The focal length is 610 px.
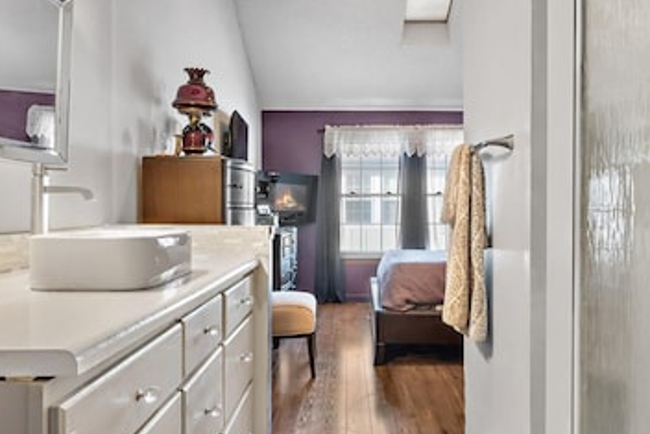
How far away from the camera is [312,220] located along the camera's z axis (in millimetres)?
7394

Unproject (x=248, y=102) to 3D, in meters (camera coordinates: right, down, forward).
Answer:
(-0.82, -1.23, 6.61)

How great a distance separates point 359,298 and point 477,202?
5.33m

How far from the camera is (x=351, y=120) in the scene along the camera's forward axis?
24.9 feet

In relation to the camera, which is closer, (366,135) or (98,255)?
(98,255)

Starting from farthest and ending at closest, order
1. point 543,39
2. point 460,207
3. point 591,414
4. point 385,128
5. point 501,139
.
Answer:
point 385,128 > point 460,207 > point 501,139 > point 543,39 > point 591,414

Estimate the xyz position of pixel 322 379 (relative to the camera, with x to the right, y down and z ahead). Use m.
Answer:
(-0.01, 1.04, 3.93)

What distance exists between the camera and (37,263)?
4.92 ft

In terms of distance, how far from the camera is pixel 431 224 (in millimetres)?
7445

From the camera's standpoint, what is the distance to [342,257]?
7.53 metres

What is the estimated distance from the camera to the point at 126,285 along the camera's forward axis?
1447 mm

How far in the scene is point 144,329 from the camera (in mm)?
1147

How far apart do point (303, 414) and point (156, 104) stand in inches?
75.7

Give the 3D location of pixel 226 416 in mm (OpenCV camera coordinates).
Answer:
(-318, 645, 2001)

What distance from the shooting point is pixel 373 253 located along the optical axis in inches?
297

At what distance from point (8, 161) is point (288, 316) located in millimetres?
2089

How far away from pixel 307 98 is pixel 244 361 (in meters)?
5.40

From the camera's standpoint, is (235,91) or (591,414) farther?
(235,91)

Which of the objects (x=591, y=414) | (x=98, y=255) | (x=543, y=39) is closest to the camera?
(x=591, y=414)

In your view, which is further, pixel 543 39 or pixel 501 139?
pixel 501 139

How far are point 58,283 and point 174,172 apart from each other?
1.76 metres

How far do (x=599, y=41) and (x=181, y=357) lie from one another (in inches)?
44.3

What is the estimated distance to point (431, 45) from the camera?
6397mm
